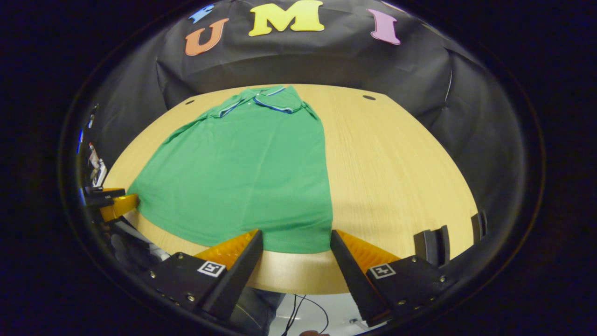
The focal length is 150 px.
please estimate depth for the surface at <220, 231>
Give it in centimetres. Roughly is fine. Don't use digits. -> Fifteen centimetres.
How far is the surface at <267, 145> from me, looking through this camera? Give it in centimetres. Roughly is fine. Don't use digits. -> Twenty-six centimetres.
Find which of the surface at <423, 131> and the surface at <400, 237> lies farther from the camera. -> The surface at <423, 131>.
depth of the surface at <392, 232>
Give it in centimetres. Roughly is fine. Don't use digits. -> Fifteen centimetres.
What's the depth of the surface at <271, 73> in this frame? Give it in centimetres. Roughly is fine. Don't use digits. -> Fifty-five centimetres.
